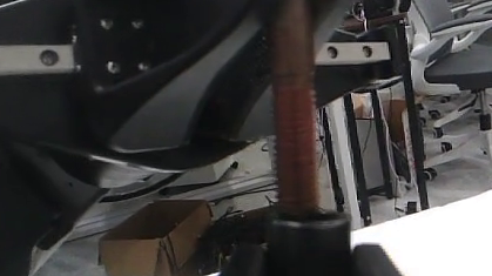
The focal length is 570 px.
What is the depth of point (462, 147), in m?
2.937
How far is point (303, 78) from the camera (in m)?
0.107
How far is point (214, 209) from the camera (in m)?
2.935
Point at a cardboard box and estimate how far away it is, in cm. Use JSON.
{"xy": [146, 251], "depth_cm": 203.0}
